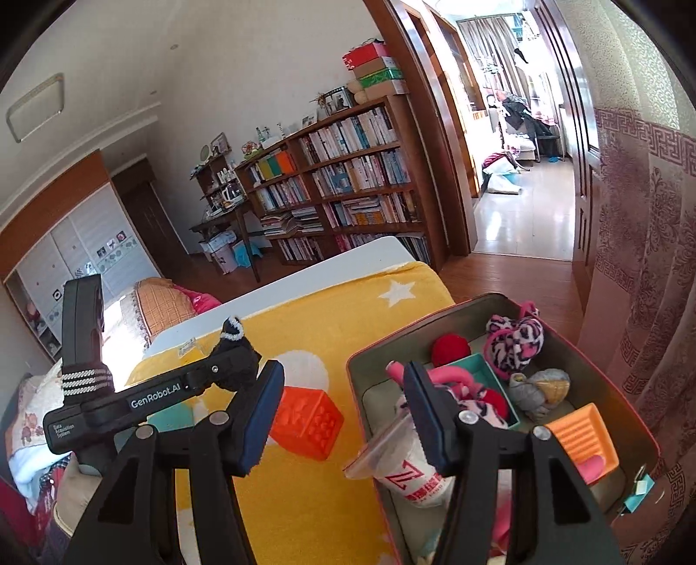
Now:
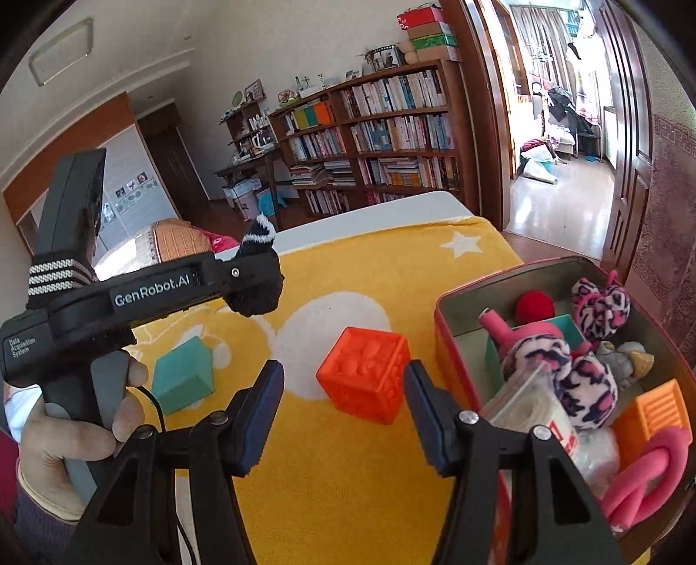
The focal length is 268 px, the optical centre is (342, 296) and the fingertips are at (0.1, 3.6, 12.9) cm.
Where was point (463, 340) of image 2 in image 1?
[382, 389]
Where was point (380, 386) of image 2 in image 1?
[302, 434]
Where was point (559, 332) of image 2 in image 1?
[465, 373]
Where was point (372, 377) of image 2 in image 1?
[298, 426]
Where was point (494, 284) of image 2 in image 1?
[407, 335]
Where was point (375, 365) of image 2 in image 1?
[301, 416]
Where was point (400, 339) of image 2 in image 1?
[320, 394]
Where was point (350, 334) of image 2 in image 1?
[286, 391]
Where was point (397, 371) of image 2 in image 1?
[321, 419]
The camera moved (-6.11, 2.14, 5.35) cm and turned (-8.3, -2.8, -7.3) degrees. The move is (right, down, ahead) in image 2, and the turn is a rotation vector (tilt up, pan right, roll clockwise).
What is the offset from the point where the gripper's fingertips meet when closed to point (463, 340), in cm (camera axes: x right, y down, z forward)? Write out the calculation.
In image 1: (382, 389)
Lens distortion: too large to triangulate
Depth by eye ~ 22.8 cm
Right of the camera ~ 11.3 cm
Down from the camera ~ 4.1 cm
From the fingertips = (right, down, depth) - fingertips = (11.3, 4.1, 22.8) - (0.1, 3.6, 12.9) = (11.2, 0.5, 9.9) cm
Is that point where the fingertips would close? no
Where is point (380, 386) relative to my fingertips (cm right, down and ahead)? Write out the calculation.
In image 1: (302, 434)
Lens distortion: too large to triangulate
Depth by eye ~ 16.7 cm
Right of the camera ~ 2.5 cm
Down from the camera ~ 5.9 cm
From the fingertips = (right, down, depth) - fingertips = (2.5, 5.9, 16.7) - (0.1, 3.6, 12.9) = (2.4, 2.3, 3.8) cm
Is that point where the fingertips would close? no
